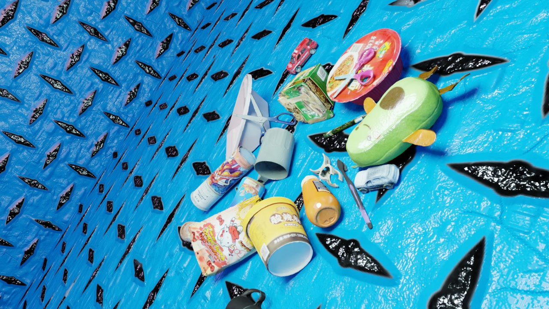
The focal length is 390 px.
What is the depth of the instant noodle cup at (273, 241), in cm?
76.5
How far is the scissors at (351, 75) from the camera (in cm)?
83.3
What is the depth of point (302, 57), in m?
1.171
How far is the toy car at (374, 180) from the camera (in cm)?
71.1
